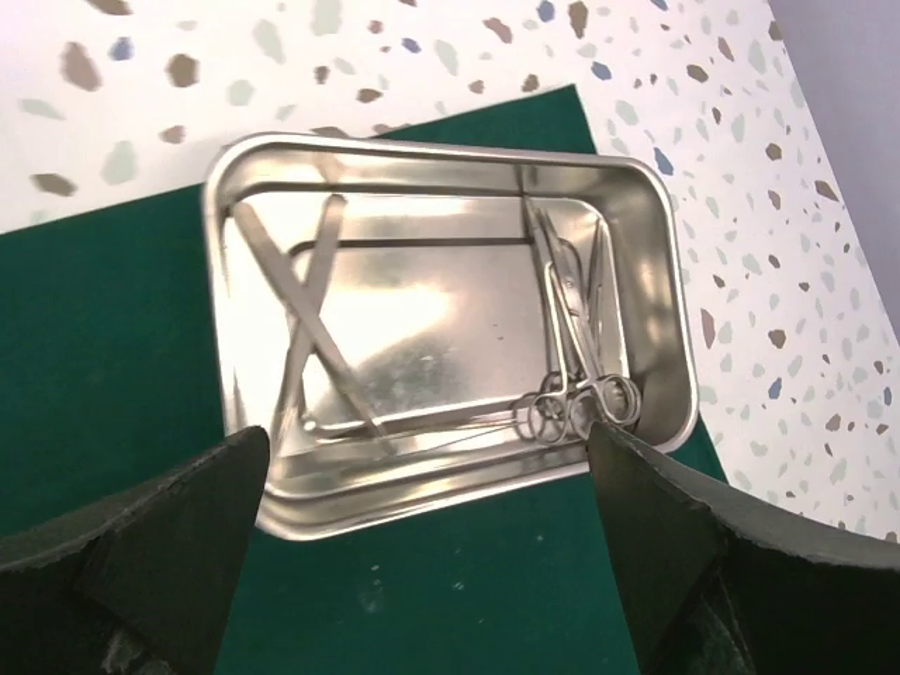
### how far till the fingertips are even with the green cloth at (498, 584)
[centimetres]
It's 1.5 centimetres.

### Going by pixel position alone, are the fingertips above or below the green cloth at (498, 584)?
In the image, the fingertips are above the green cloth at (498, 584).

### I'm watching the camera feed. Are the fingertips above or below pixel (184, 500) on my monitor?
The fingertips appear above pixel (184, 500) in the 2D image.

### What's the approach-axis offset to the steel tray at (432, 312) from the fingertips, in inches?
Around 4.8 inches to go.

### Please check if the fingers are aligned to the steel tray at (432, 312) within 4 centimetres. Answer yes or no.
no

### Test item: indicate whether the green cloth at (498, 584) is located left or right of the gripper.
Right, no doubt.

